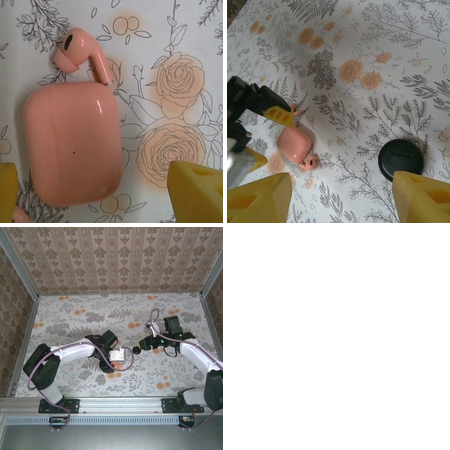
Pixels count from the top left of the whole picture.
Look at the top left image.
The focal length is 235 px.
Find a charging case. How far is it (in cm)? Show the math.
Position in the image: (74, 140)
Edges: (68, 82), (79, 203)
Apparent span = sqrt((79 - 68)^2 + (203 - 82)^2) = 121 px
Real span: about 5.7 cm
Depth = focal length * real span / apparent span = 235 * 5.7 / 121 = 11.1 cm
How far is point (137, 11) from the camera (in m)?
0.117
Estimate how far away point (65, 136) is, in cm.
10.3
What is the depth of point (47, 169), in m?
0.105
